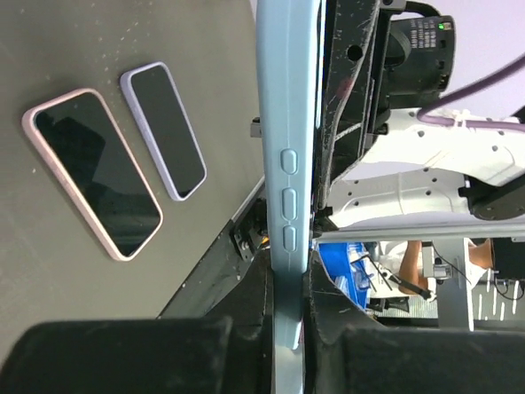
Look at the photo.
The left-right offset of the pink phone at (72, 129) with respect to the end effector is 181 mm left.
From the viewpoint of this photo, the pink phone is 284 mm away.
